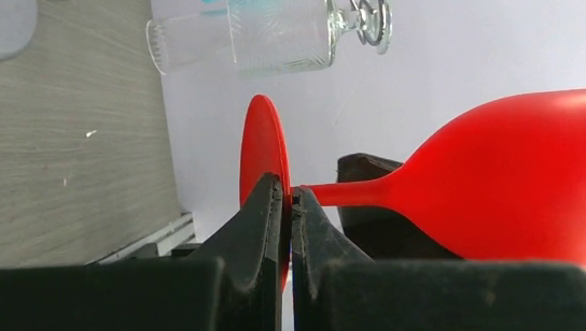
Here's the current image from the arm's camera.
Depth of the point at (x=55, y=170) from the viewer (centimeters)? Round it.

50

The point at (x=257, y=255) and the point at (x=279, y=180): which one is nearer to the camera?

point at (x=257, y=255)

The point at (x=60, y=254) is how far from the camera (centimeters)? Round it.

49

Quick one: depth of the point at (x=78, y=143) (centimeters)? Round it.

55

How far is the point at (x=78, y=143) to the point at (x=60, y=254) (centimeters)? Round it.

13

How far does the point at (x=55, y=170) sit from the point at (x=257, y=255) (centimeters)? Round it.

48

